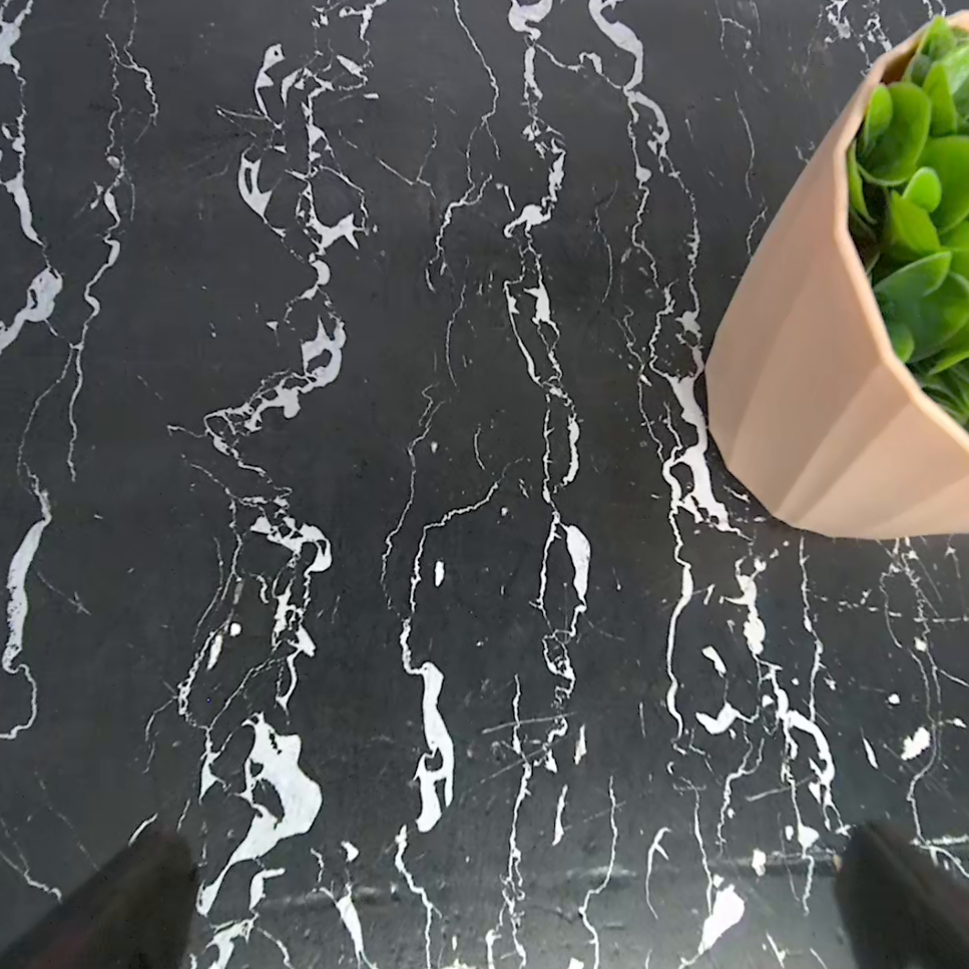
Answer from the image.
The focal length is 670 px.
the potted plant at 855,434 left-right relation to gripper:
right
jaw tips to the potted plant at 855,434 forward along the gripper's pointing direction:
4in
